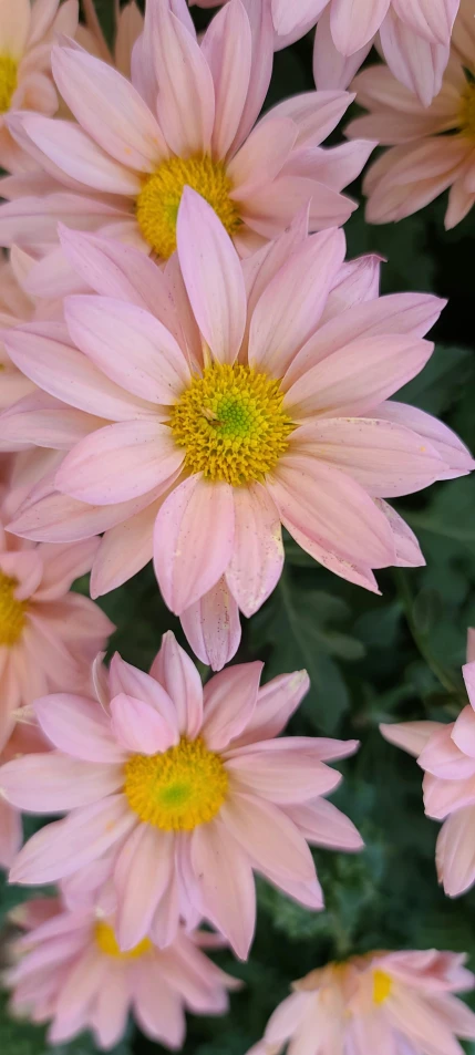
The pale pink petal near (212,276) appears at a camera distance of 16.1 centimeters.
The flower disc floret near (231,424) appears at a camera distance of 17.1 centimeters.
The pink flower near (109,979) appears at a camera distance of 26.9 centimeters.
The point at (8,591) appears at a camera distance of 20.9 centimeters.
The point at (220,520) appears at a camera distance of 16.4 centimeters.
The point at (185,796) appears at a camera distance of 19.8 centimeters.
